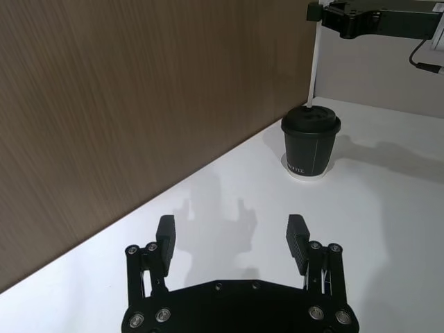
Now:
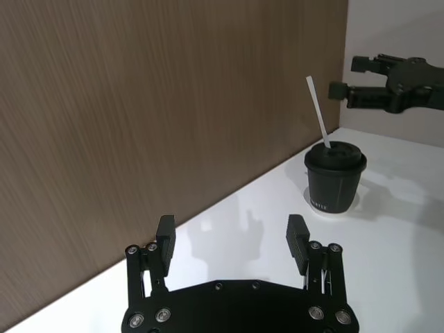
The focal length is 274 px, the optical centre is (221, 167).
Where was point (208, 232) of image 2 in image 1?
[188, 200]
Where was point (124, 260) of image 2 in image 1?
[104, 231]
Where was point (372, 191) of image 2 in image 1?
[346, 154]
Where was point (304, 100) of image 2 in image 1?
[281, 67]
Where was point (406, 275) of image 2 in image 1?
[375, 228]
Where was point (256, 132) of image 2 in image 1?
[233, 100]
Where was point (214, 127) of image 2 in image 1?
[190, 94]
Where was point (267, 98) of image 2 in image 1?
[243, 64]
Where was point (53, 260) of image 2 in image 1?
[28, 231]
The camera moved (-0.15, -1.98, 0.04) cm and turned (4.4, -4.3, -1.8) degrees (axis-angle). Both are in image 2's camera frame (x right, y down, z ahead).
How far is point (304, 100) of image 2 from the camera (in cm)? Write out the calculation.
Match in image 1: (281, 67)
Lens distortion: small
Corrected for the turn = (281, 67) rotated by (-4.4, 4.3, 1.8) degrees = (304, 91)
Parallax in y = 91 - 100 = -9 px, too small to triangulate
Depth ≈ 60.0 cm
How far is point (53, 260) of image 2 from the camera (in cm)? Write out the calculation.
Match in image 1: (28, 231)
Lens distortion: small
Corrected for the turn = (28, 231) rotated by (-4.4, 4.3, 1.8) degrees = (52, 244)
Parallax in y = 244 - 260 = -16 px
Pixels from centre = 244 - 167 = 77 px
Depth = (focal length × move down - pixels from centre × move ahead) / parallax = (274 × (-1.98) - 77 × 0.04) / (-16) = (-542.52 - 3.08) / (-16) = -545.6 / (-16) = 34.1 cm
